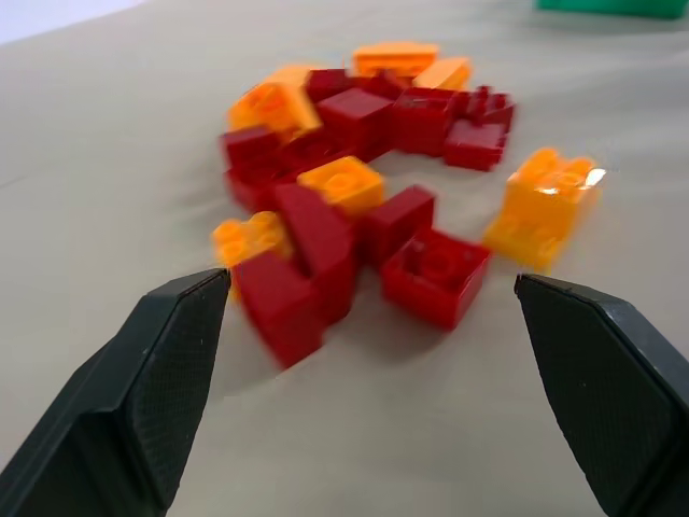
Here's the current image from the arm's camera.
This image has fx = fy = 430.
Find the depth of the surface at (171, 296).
roughly 74 mm
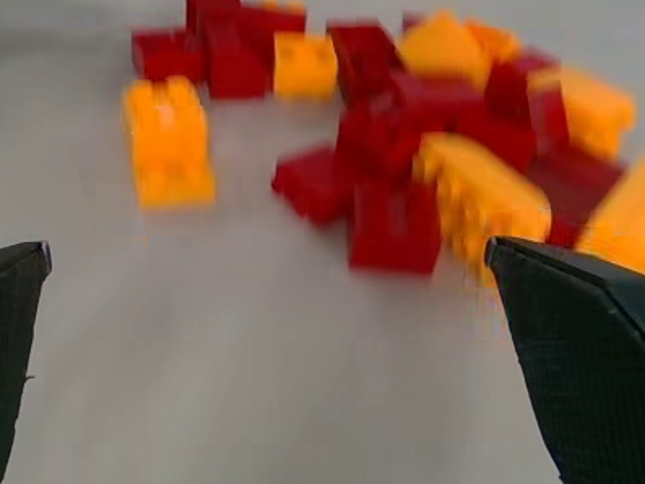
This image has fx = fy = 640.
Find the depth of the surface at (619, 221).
roughly 227 mm
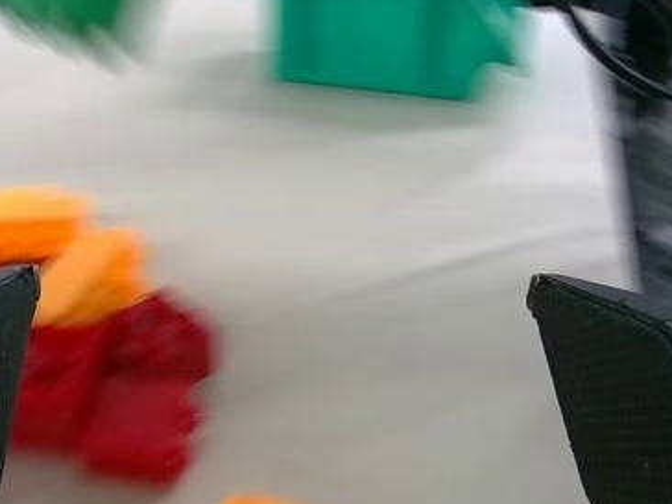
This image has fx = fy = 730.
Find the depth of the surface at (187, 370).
roughly 229 mm
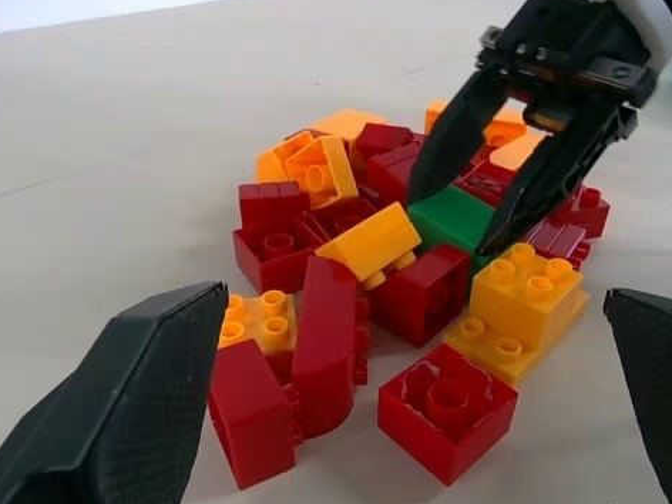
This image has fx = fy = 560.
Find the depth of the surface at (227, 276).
roughly 252 mm
